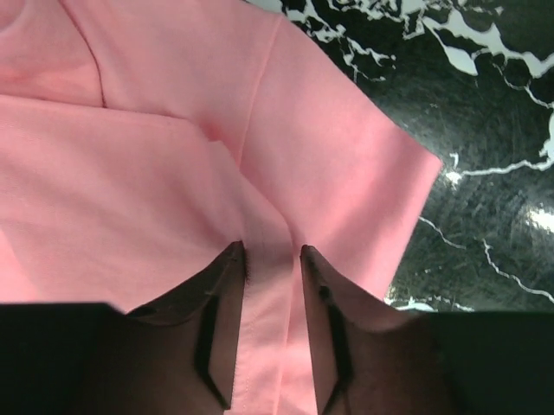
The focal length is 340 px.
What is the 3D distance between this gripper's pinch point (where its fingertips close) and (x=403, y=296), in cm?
7.0

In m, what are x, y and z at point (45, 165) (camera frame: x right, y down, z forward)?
(-0.094, -0.018, 0.135)

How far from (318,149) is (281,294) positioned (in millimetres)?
68

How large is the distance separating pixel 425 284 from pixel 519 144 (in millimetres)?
75

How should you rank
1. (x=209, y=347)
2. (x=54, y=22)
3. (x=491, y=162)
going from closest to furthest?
(x=209, y=347) < (x=54, y=22) < (x=491, y=162)

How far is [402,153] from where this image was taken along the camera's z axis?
0.468ft

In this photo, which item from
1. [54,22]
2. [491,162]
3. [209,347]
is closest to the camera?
[209,347]

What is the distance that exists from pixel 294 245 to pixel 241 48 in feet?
0.276

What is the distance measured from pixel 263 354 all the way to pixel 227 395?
0.079 meters

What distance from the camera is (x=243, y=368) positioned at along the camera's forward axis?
16.8 cm

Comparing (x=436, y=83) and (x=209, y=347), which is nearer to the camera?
(x=209, y=347)

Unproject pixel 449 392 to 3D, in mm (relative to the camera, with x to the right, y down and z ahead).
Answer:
(15, 16, 29)

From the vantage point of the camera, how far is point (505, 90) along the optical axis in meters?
0.137

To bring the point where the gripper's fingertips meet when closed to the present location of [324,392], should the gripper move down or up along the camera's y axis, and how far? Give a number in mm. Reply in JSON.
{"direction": "down", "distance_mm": 21}

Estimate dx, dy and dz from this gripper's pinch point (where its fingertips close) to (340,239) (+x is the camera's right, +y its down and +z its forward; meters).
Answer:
(0.030, -0.006, 0.003)

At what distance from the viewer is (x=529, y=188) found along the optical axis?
149 millimetres

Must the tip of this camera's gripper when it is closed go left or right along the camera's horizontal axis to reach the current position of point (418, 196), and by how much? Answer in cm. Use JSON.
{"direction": "right", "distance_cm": 6.2}

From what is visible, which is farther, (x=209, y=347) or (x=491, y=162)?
(x=491, y=162)

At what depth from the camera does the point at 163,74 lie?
0.132 metres

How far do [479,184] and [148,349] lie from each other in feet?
0.501

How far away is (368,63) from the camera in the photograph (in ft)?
0.443

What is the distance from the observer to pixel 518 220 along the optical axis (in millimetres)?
154

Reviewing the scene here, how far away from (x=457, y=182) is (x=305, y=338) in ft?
0.331

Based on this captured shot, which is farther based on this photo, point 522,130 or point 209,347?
point 522,130

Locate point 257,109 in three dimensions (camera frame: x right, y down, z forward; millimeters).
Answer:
(-8, -41, 135)

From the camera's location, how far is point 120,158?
0.448 feet

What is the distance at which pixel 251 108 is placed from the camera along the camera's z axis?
135 mm
